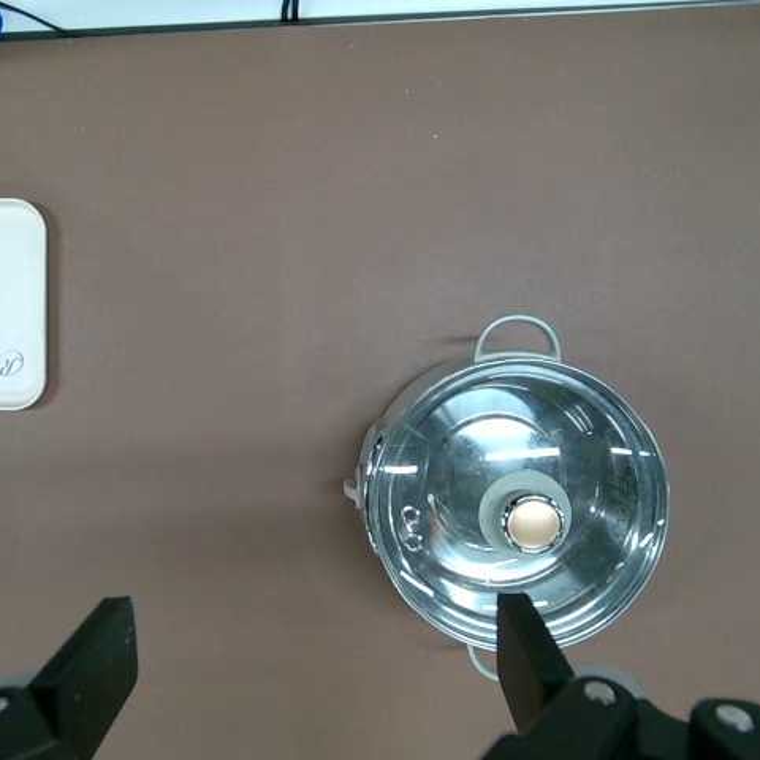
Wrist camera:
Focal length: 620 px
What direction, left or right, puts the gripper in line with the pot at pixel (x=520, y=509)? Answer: right
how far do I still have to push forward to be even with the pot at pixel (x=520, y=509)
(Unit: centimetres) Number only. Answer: 27.5
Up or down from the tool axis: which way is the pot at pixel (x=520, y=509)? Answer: down
